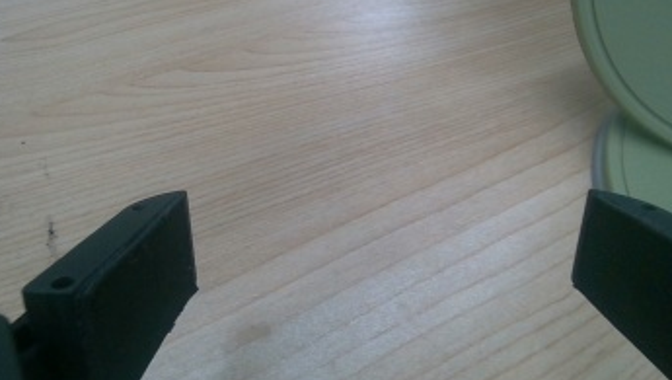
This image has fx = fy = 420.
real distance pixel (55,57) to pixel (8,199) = 8 cm
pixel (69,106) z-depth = 18 cm
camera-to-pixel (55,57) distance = 19 cm
